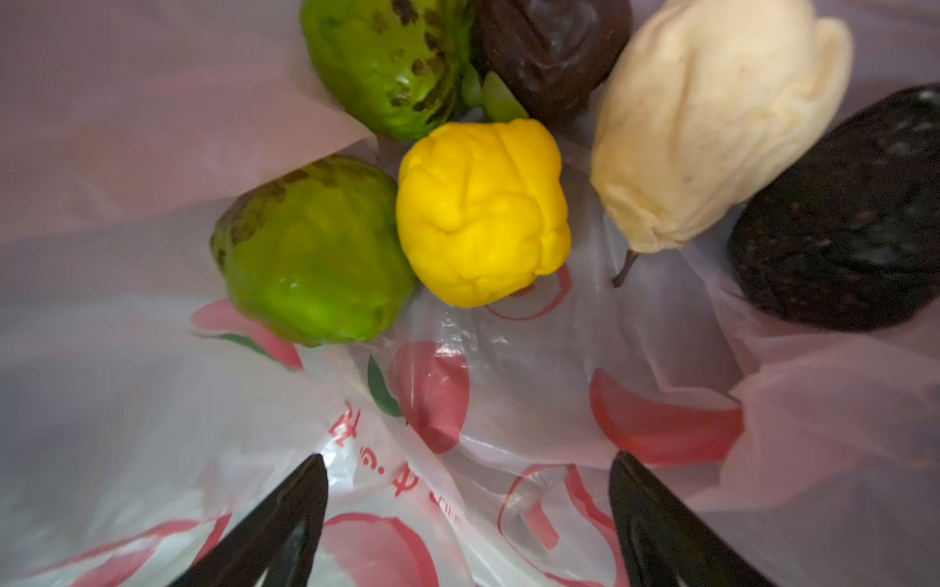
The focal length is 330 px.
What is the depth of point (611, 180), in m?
0.121
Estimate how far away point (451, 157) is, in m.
0.108
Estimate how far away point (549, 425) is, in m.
0.159
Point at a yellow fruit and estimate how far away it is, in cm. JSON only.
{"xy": [481, 209], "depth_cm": 10.7}
